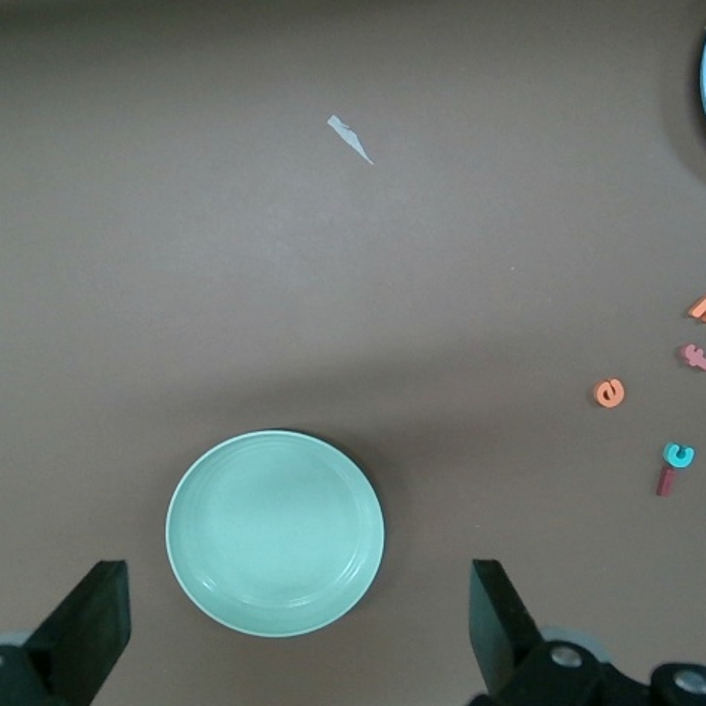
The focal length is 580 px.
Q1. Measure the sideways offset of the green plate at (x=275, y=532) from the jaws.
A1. Left: 49 millimeters.

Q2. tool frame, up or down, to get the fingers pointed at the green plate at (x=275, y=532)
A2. Down.

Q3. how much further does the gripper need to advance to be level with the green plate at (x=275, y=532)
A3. Approximately 370 millimeters.

